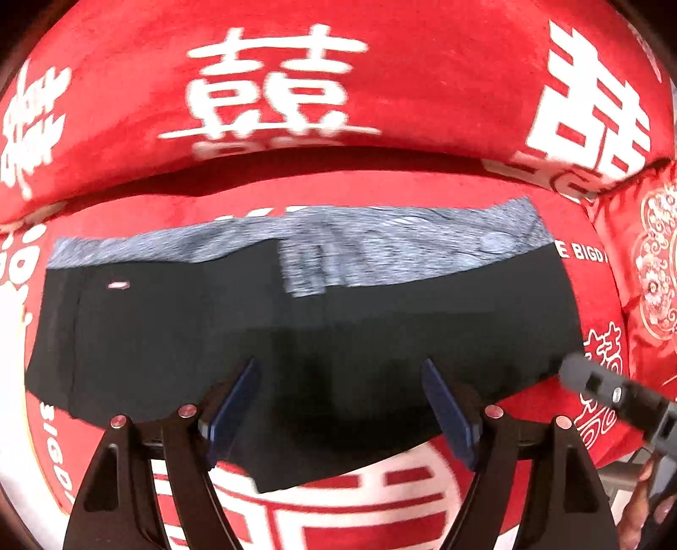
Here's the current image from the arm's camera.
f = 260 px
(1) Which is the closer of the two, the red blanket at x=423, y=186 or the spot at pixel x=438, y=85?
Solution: spot at pixel x=438, y=85
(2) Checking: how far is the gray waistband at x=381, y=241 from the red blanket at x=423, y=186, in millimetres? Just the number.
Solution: 133
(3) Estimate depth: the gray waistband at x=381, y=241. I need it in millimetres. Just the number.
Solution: 188
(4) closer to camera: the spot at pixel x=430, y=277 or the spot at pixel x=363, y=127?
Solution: spot at pixel x=430, y=277
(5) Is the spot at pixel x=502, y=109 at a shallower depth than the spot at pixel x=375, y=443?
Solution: No
